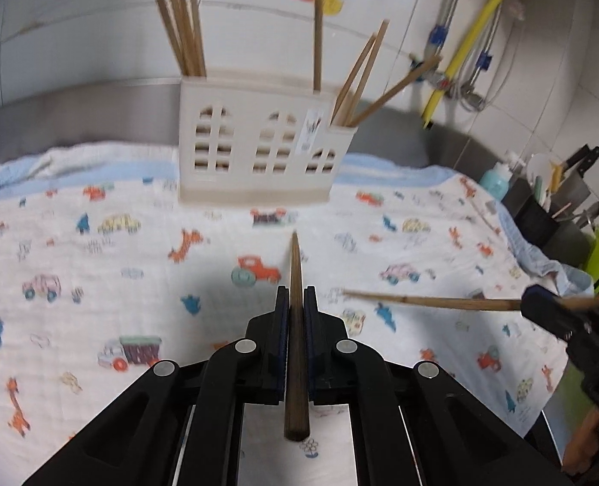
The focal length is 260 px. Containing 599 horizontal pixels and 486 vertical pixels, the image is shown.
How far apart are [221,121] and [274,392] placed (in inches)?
8.83

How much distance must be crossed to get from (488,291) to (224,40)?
504mm

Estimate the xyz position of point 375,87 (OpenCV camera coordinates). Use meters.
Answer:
(0.135, -0.270, 0.391)

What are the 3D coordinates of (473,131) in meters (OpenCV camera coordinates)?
(0.455, -0.283, 0.534)

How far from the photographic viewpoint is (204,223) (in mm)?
265

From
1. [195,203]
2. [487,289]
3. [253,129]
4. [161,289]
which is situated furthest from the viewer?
[487,289]

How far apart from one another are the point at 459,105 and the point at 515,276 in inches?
15.67

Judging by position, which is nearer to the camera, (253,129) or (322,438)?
(322,438)

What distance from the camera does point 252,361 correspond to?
0.076 m

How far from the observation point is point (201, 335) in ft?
0.607

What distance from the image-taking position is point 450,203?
459 mm

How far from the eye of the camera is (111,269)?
19.4 cm

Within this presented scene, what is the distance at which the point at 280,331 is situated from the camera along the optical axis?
8.9cm

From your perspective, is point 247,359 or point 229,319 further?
point 229,319

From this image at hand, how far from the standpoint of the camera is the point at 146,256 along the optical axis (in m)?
0.216

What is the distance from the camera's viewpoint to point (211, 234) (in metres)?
0.257

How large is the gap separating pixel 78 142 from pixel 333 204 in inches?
14.88

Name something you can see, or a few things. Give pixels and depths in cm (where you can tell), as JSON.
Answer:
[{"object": "teal bottle", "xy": [495, 177], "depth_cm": 43.7}, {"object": "knife block", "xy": [539, 220]}, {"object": "car-print cloth", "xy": [80, 250], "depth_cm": 19.3}, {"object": "dark brown chopstick", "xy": [294, 336], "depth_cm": 9.8}, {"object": "lighter chopstick", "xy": [431, 301]}, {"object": "cream utensil holder", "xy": [259, 143], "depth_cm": 24.6}]
